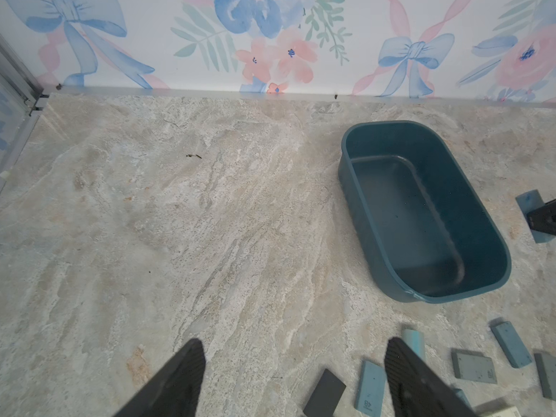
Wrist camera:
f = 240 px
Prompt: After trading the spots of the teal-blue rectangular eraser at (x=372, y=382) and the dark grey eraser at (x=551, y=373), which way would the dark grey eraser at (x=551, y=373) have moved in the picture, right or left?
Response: left

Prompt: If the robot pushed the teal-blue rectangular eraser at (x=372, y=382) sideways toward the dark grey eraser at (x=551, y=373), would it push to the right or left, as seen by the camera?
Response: right

